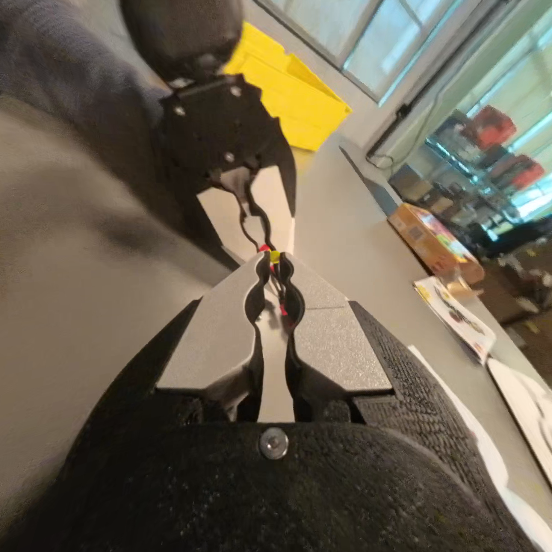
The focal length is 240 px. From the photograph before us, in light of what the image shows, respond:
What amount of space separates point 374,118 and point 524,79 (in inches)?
85.59

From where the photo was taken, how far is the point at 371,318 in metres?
0.087

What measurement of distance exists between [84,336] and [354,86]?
3.575 metres

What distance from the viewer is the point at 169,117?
0.159m

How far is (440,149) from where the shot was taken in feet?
12.243

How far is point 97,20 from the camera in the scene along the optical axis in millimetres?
354

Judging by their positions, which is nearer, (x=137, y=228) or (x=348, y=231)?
(x=137, y=228)

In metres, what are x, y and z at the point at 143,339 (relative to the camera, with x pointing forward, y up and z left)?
(0.142, -0.037, 0.078)

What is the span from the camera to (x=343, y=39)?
2451 mm

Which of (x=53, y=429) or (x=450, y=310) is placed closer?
(x=53, y=429)

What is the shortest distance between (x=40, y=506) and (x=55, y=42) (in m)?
0.294

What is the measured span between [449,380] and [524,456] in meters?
0.110

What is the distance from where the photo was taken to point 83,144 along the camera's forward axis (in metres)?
0.206

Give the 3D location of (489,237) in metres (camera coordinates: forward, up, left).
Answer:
(3.316, 0.528, -2.940)

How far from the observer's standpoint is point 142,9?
82 mm

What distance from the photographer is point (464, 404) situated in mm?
267

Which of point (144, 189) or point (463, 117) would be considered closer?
point (144, 189)

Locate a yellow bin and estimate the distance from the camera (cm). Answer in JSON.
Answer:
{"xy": [284, 91], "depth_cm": 36.3}
